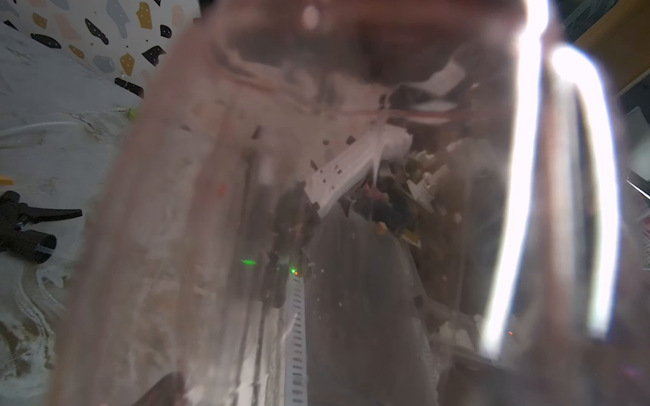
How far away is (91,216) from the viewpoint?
36.5 cm

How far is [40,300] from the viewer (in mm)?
274

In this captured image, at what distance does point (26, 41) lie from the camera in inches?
19.96

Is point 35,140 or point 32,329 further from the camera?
point 35,140

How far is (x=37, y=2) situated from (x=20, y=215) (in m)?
0.45

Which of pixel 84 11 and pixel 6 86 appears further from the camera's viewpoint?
pixel 84 11

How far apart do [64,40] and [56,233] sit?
447 mm

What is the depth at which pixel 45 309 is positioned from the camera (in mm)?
272

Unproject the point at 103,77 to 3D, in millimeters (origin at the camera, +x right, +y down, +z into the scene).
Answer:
(-495, -261, 611)

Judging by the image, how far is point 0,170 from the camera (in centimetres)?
33.5

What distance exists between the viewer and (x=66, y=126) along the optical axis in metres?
0.44

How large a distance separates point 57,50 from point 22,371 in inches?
23.54

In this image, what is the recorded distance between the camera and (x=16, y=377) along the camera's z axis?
0.23 metres

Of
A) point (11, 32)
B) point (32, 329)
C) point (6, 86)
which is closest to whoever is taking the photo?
point (32, 329)

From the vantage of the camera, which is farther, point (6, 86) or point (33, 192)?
point (6, 86)

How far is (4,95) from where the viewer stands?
408mm

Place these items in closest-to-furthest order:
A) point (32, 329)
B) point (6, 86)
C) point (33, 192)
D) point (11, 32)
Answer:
point (32, 329), point (33, 192), point (6, 86), point (11, 32)

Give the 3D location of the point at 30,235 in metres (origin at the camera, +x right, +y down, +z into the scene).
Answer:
(-0.335, 0.034, 0.292)

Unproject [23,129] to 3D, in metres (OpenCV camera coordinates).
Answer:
(-0.442, -0.100, 0.389)

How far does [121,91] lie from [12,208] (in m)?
0.35

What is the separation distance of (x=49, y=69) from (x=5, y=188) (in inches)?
11.48

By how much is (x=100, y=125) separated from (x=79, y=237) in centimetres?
23.4

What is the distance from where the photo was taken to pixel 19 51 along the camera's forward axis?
0.48 metres
